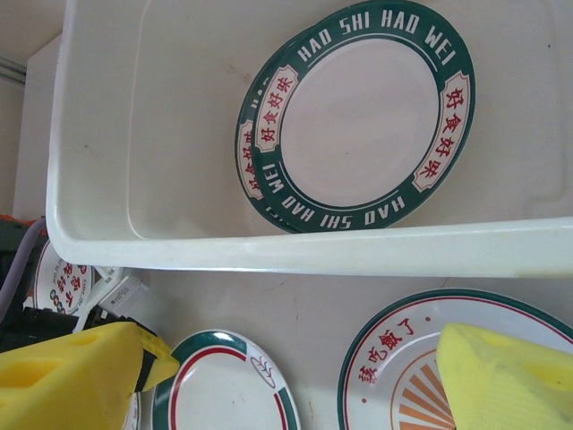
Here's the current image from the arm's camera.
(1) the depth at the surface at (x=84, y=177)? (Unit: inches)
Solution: I'd say 9.2 in.
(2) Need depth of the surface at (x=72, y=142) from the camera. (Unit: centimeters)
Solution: It's 23.3 cm away.
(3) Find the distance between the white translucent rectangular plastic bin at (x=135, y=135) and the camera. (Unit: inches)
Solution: That's 10.6 in.
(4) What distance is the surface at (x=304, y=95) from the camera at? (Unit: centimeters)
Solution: Looks like 31.3 cm.
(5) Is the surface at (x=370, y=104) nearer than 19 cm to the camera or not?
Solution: no
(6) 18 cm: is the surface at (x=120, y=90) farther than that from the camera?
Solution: yes
